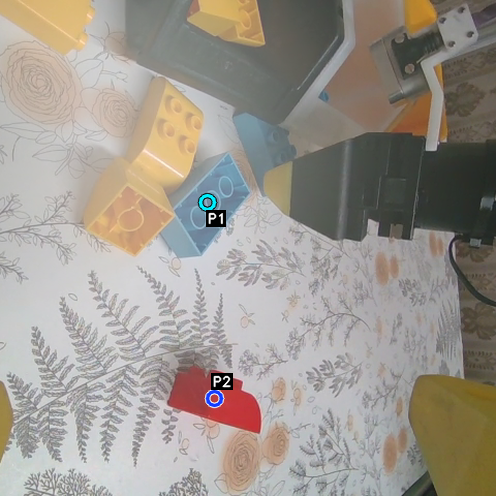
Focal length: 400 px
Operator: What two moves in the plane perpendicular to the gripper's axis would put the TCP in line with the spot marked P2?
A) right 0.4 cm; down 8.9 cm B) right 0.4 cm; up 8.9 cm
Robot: A
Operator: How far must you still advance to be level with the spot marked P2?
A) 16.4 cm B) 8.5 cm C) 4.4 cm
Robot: B
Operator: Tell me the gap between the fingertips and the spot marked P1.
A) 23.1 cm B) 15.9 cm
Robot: B
